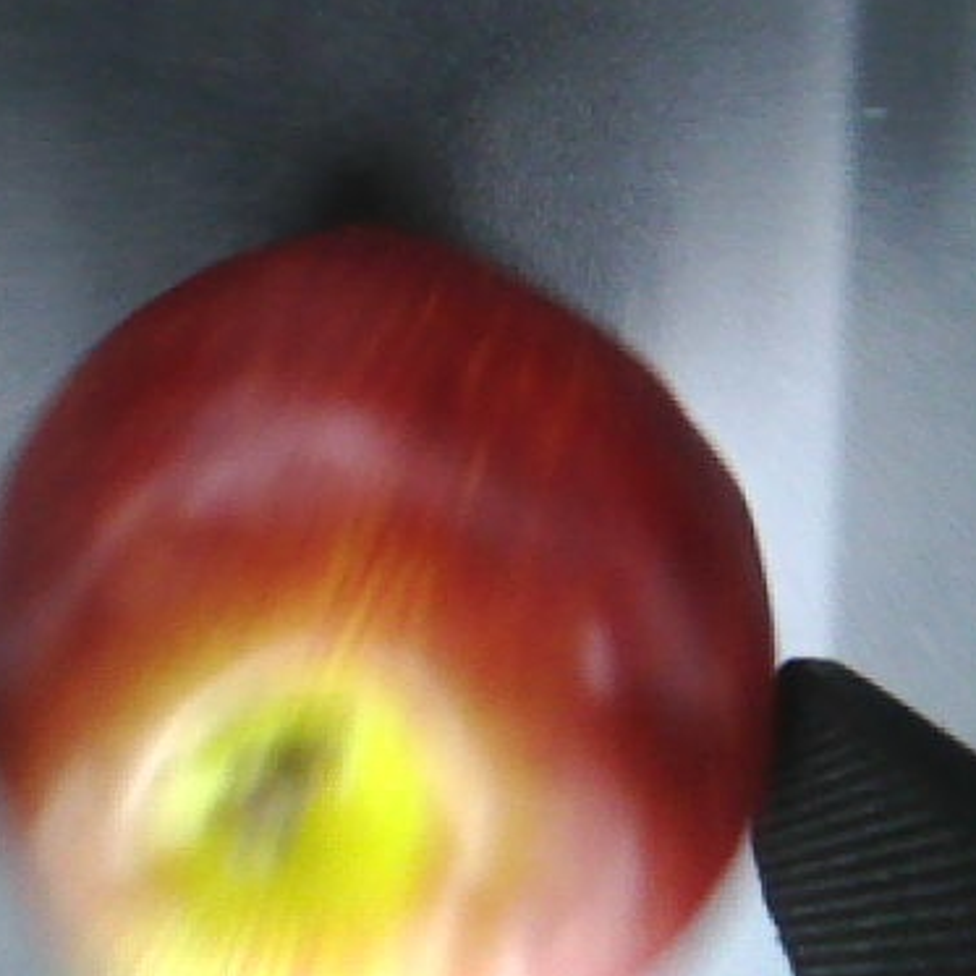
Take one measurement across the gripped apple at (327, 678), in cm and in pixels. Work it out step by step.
True span ≈ 6.3 cm
Edges: (4, 788), (752, 534)
Apparent span = √((752 − 4)² + (788 − 534)²) = 790 px
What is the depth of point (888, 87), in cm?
15.1
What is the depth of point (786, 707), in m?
0.113
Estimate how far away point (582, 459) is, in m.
0.095
